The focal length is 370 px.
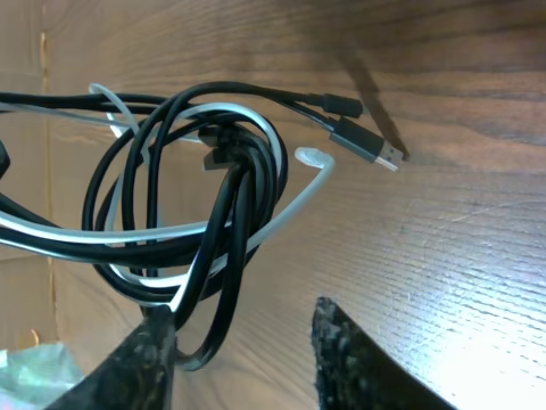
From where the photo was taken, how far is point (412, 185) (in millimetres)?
206

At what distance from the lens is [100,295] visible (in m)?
0.579

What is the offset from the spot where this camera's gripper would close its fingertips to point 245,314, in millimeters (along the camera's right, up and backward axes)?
(-14, -59, -219)

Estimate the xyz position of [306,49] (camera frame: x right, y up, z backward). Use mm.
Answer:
(22, 103, -248)

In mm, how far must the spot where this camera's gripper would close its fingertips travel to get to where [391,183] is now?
149

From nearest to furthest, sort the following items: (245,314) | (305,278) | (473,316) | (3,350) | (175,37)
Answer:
(473,316), (305,278), (245,314), (175,37), (3,350)

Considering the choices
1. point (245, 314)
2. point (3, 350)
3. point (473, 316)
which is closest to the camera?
point (473, 316)

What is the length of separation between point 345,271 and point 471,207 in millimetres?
83

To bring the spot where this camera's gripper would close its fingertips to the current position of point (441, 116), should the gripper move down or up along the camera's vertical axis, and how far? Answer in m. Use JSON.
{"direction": "up", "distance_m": 0.078}

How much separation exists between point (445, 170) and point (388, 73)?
6.2cm

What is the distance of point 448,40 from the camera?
0.188 metres

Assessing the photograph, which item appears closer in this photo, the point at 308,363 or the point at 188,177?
the point at 308,363

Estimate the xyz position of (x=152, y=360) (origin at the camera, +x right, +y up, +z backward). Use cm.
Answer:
(-2.3, -3.0, -6.9)

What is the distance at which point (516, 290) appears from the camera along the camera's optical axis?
6.94 inches

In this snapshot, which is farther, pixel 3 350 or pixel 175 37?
pixel 3 350

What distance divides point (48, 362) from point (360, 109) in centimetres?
97.7

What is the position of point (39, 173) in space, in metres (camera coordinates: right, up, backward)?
(-0.507, 0.068, -0.749)

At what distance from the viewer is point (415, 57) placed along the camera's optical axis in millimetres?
199

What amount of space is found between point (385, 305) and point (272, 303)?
3.77 inches

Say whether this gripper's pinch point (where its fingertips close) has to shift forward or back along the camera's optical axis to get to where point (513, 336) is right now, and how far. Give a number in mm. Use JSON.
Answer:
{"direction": "forward", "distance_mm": 84}

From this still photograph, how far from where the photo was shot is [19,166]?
72.2cm

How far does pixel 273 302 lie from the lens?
11.35 inches

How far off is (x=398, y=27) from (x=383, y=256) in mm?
126

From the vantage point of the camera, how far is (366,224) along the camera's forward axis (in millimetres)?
227

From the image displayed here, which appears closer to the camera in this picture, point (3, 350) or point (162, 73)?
point (162, 73)

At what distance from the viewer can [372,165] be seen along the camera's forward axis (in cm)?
22.1

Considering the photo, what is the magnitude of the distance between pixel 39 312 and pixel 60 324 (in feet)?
0.219
